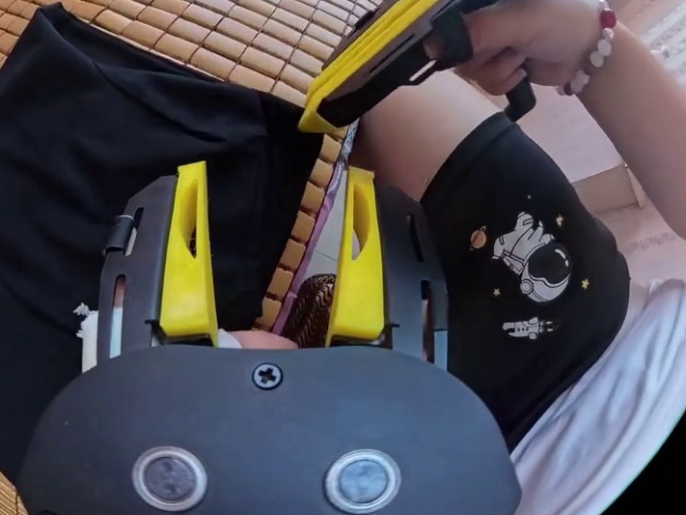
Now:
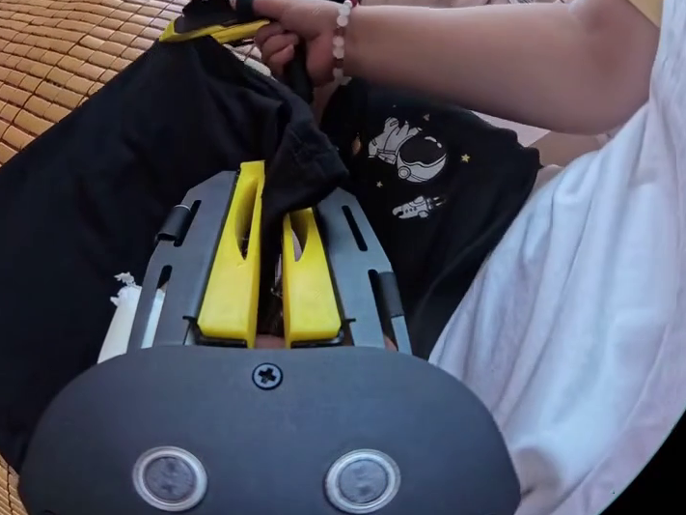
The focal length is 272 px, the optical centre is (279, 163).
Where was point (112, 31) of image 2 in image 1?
[142, 6]
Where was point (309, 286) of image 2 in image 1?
moved
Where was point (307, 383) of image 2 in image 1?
on the gripper
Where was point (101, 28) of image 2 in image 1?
[127, 0]
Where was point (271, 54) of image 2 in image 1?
moved
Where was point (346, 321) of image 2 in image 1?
on the gripper
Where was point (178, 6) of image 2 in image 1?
out of view
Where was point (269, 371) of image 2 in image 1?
on the gripper
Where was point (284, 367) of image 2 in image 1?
on the gripper
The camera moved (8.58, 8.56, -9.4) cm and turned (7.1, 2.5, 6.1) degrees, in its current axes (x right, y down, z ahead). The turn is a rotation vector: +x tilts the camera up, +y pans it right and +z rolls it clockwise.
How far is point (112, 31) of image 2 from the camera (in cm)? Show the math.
Same point in image 1: (142, 6)
Lens distortion: too large to triangulate
Depth ≈ 36.0 cm
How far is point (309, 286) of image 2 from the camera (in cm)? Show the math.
Same point in image 1: it moved, so can't triangulate
Depth ≈ 7.0 cm
